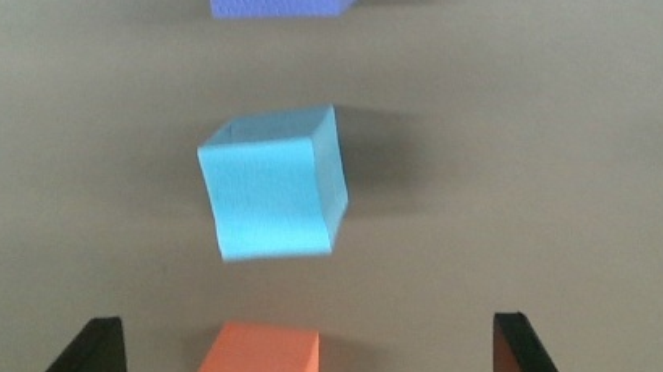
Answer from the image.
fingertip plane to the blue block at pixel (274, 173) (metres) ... 0.121
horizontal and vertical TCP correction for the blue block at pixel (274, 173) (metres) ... 0.023 to the left, then 0.012 up
